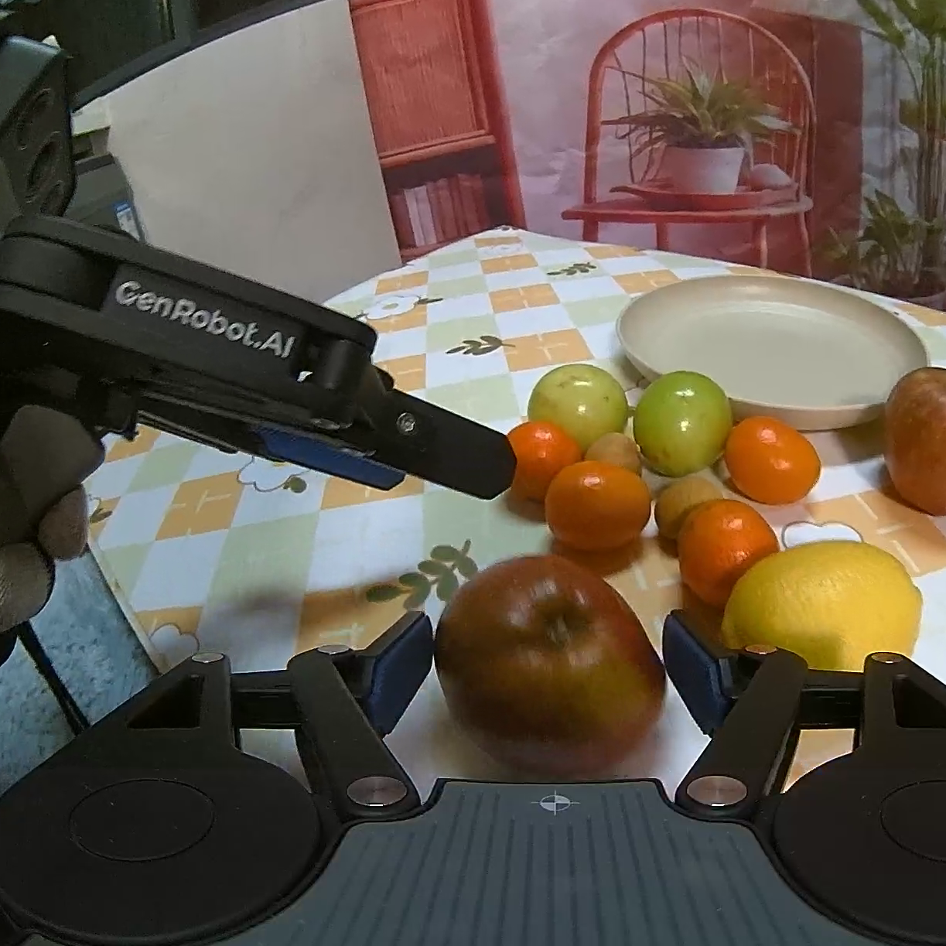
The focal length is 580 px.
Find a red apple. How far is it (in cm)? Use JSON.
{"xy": [548, 666], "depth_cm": 11.7}
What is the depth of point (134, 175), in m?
0.943
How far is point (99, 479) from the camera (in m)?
0.354
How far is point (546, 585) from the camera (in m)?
0.126
